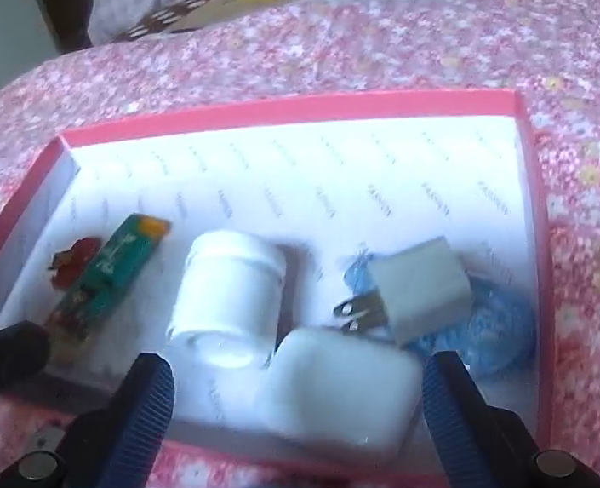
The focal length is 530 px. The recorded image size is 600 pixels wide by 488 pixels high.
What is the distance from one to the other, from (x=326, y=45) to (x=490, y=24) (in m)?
0.15

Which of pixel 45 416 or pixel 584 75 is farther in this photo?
pixel 584 75

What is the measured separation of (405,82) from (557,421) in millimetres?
261

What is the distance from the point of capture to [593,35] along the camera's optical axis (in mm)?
355

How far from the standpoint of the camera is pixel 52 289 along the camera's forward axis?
26.6 cm

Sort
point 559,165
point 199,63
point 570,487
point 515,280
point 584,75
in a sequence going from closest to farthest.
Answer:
1. point 570,487
2. point 515,280
3. point 559,165
4. point 584,75
5. point 199,63

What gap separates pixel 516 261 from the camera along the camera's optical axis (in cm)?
20.3

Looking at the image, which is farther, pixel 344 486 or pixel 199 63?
pixel 199 63

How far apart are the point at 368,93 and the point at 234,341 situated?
140 millimetres

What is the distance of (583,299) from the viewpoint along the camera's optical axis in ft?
0.61

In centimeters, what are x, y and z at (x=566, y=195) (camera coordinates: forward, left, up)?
(22.1, -12.4, 2.2)

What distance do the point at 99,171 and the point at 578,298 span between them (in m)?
0.29

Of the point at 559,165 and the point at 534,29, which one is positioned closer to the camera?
the point at 559,165

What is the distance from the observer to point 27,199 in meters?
0.29

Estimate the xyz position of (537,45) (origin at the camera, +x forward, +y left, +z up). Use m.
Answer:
(0.360, -0.187, 0.154)

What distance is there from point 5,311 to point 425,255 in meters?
0.23

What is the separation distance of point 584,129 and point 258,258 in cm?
18.1

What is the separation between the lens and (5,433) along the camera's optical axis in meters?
0.21

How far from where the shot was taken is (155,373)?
10.5cm

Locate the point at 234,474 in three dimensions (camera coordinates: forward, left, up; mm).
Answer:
(180, 24, -85)

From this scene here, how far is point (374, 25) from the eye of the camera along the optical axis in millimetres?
425

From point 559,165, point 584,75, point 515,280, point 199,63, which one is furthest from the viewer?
point 199,63

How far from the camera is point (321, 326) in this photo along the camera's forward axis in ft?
0.69
